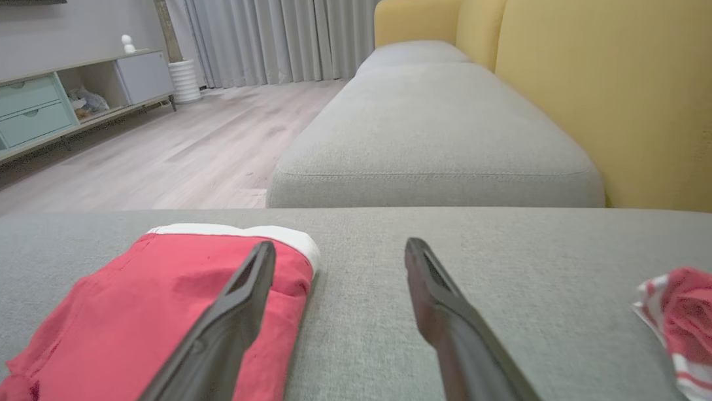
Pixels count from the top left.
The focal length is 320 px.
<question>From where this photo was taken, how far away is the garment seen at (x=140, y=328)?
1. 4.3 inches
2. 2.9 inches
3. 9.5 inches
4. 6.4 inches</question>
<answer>4</answer>
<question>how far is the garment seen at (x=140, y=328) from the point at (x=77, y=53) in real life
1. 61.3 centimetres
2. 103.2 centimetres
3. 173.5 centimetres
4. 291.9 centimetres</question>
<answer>4</answer>
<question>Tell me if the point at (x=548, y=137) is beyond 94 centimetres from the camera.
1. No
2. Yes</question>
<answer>1</answer>
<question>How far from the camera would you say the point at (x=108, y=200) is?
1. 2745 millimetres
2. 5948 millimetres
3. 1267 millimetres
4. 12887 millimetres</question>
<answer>3</answer>
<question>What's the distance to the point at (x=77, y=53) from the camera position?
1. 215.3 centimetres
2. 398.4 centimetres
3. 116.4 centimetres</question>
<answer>1</answer>
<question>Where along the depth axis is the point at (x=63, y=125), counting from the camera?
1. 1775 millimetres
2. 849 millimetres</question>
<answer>1</answer>
